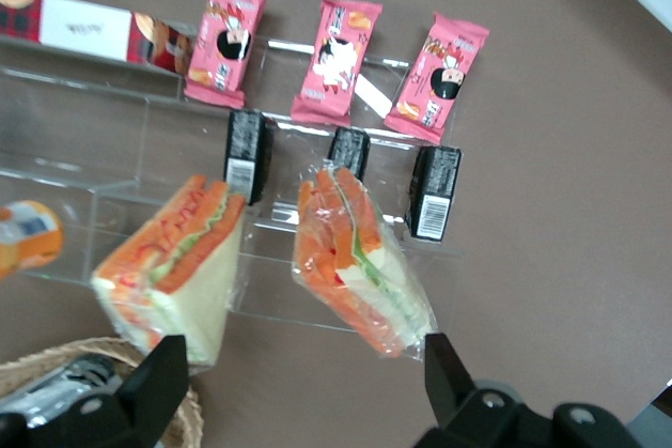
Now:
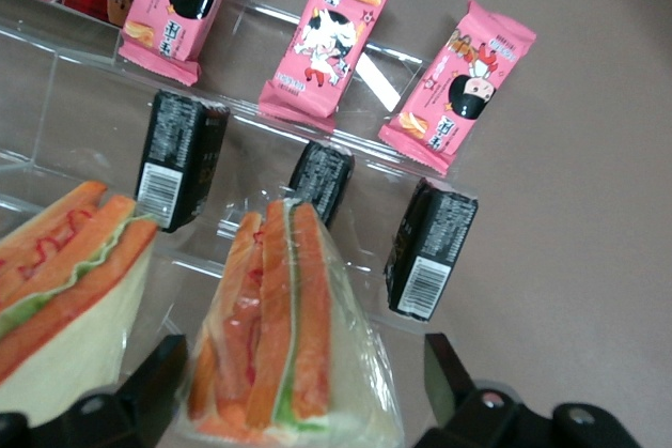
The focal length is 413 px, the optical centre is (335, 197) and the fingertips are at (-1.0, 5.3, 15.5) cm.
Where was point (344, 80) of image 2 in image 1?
[352, 86]
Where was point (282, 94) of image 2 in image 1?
[309, 104]
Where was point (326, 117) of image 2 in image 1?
[343, 115]
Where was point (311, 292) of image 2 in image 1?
[359, 205]
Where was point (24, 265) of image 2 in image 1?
[177, 223]
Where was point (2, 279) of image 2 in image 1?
[168, 230]
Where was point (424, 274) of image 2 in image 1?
[432, 207]
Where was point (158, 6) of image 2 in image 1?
[211, 56]
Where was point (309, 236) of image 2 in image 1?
[350, 183]
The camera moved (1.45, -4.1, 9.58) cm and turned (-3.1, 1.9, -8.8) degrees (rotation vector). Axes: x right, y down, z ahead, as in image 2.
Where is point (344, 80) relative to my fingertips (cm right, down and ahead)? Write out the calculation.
Same point in image 1: (352, 86)
Lens distortion: small
Without the rotation = (352, 86) rotated by (3.1, -1.9, 8.8) degrees = (357, 65)
Parallax in y = 65 − 80 = -15 px
Pixels from centre = 65 − 197 = -132 px
Depth = (focal length × move down − pixels from centre × move ahead) / parallax = (413 × (-4.1) − (-132) × 9.58) / (-15) = (-1693.3 − (-1264.56)) / (-15) = -428.74 / (-15) = 28.6 cm
Right of the camera = (x − centre x) × depth / focal length = (344 − 335) × 28.6 / 413 = 0.6 cm
Down from the camera = (y − centre y) × depth / focal length = (80 − 197) × 28.6 / 413 = -8.1 cm
From the fingertips = (right, down, depth) − fingertips = (0.6, -8.1, 28.6) − (-1.0, 5.3, 15.5) = (1.6, -13.4, 13.1) cm
Between the fingers? no
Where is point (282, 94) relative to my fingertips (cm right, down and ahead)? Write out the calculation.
Same point in image 1: (309, 104)
Lens distortion: small
Without the rotation = (309, 104) rotated by (3.1, -1.9, 8.8) degrees = (311, 76)
Parallax in x = 311 − 282 = 29 px
Pixels from centre = 311 − 335 = -24 px
Depth = (focal length × move right − pixels from centre × move ahead) / parallax = (413 × 1.45 − (-24) × 9.58) / 29 = (598.85 − (-229.92)) / 29 = 828.77 / 29 = 28.6 cm
Right of the camera = (x − centre x) × depth / focal length = (282 − 335) × 28.6 / 413 = -3.7 cm
Down from the camera = (y − centre y) × depth / focal length = (94 − 197) × 28.6 / 413 = -7.1 cm
From the fingertips = (right, down, depth) − fingertips = (-3.7, -7.1, 28.6) − (-1.0, 5.3, 15.5) = (-2.7, -12.4, 13.1) cm
Between the fingers? no
